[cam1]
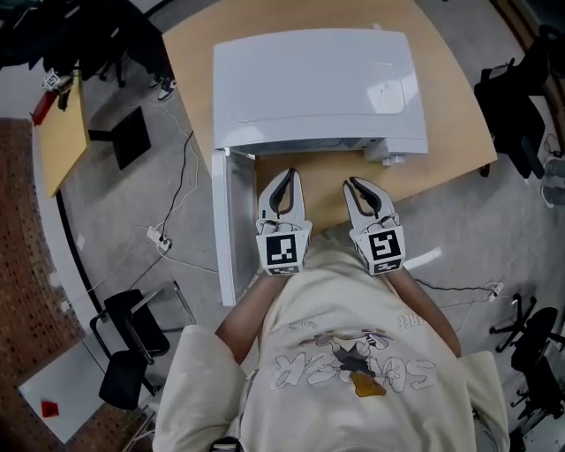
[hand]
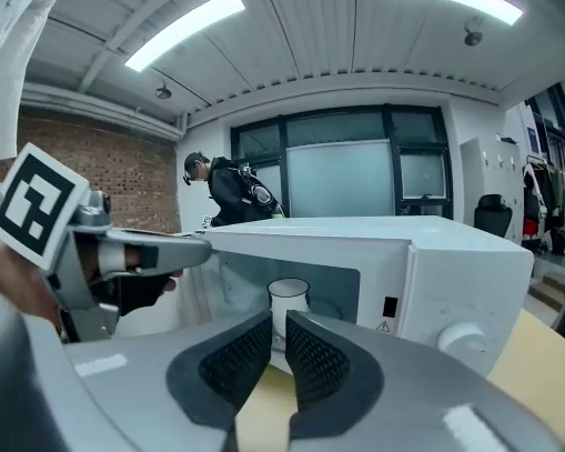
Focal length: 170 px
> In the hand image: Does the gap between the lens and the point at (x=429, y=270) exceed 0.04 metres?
Yes.
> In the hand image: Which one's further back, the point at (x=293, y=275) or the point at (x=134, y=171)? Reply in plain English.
Of the pair the point at (x=293, y=275) and the point at (x=134, y=171), the one farther out is the point at (x=134, y=171).
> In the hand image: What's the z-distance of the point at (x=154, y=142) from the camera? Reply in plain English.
The estimated depth of the point at (x=154, y=142) from the camera is 2.41 metres.
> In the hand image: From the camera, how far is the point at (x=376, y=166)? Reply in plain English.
Along the camera's viewing axis, the point at (x=376, y=166) is 2.20 metres out.
